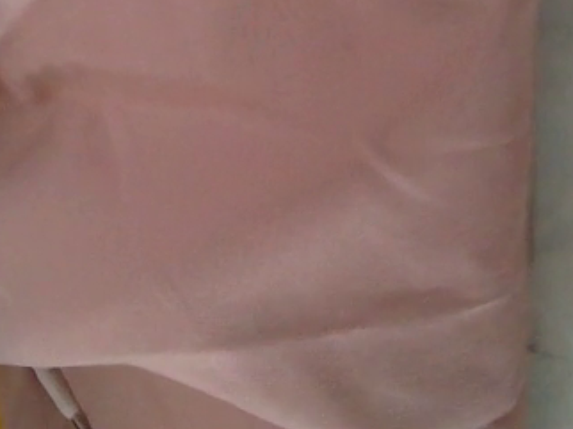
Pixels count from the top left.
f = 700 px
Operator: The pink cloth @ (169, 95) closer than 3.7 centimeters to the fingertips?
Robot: No
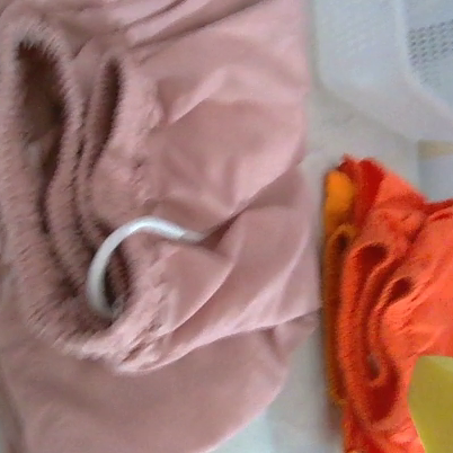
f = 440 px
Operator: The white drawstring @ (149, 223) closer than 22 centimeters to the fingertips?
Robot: Yes
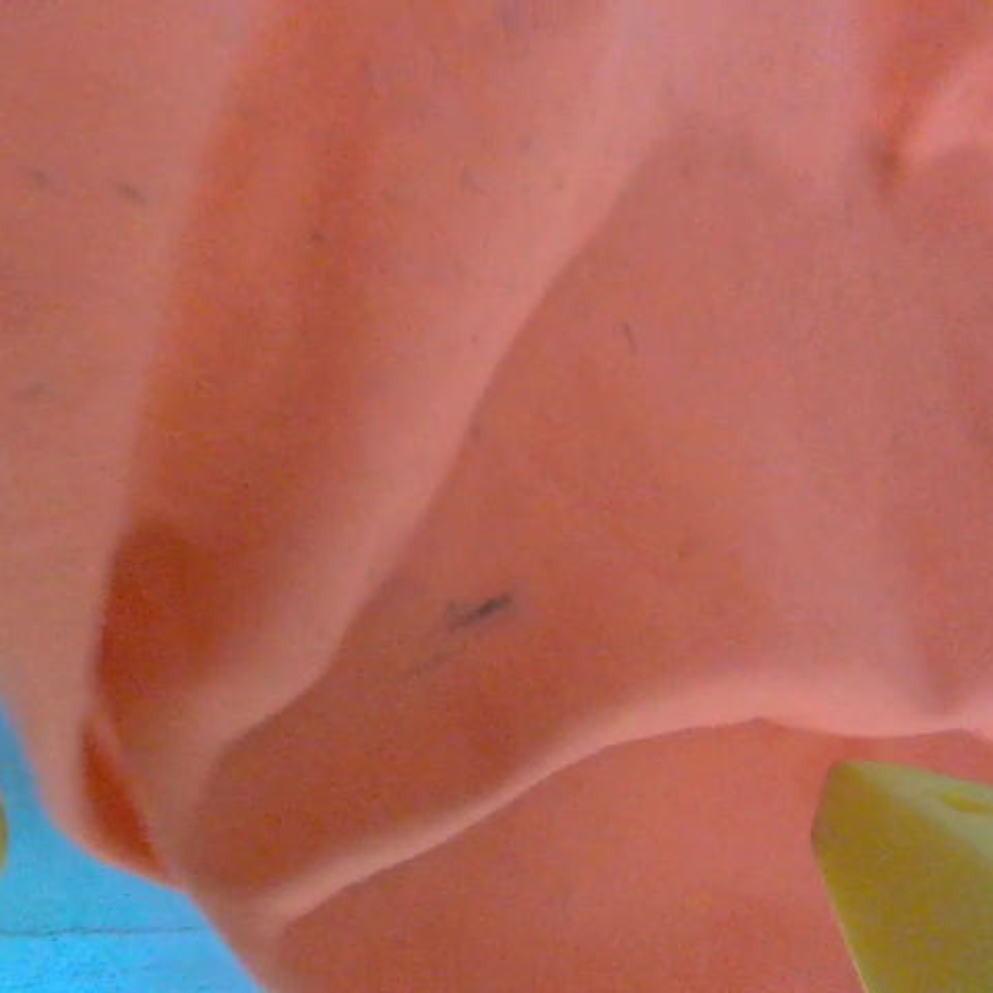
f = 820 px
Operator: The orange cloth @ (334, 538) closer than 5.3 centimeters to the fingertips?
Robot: Yes
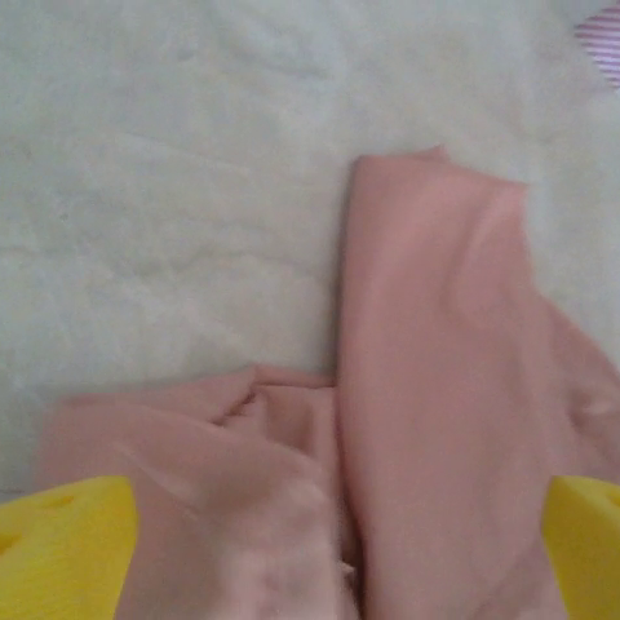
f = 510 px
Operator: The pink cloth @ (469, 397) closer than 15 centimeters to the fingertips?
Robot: No
